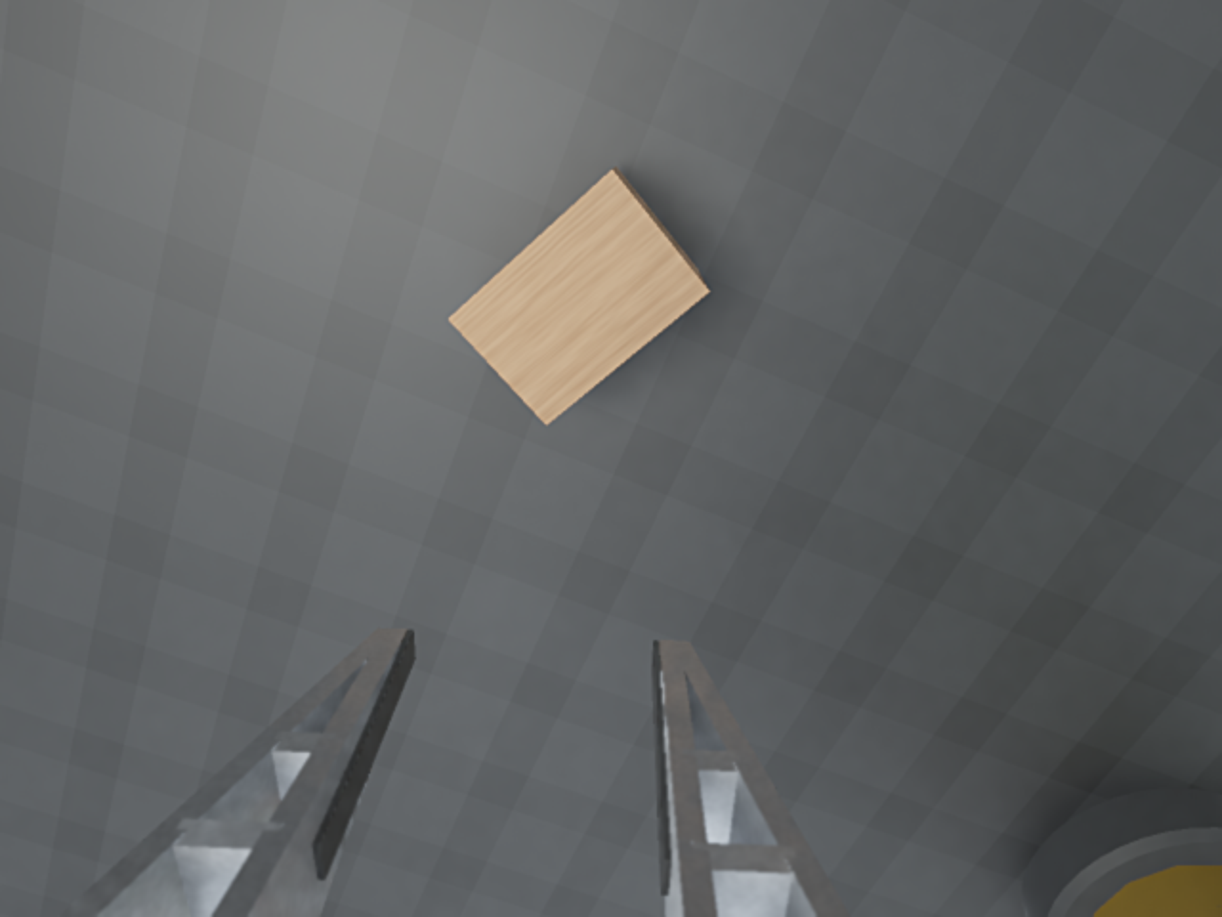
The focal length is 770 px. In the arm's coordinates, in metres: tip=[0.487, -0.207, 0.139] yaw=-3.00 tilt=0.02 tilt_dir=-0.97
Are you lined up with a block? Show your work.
Block: at (581, 298)
Spot straight below the gripper: (587, 384)
Gap right in the picture: about -0.001 m
Gap up in the picture: about 0.031 m
Picture right, in the arm's axes = (cos(yaw), sin(yaw)) = (cos(-3.00), sin(-3.00)) = (-0.990, -0.141)
Picture up, in the arm's axes = (-sin(yaw), cos(yaw)) = (0.141, -0.990)
Move = gap right * picture right + gap up * picture up = -0.001 * (-0.990, -0.141) + 0.031 * (0.141, -0.990) = (0.005, -0.031) m
Goal = tip + move = (0.487, -0.207) + (0.005, -0.031) = (0.492, -0.238) m
Distance to move = sqrt(0.005^2 + (-0.031)^2) = 0.031 m
Lined up (within 0.02 m)? 0.031 >= 0.02, so no
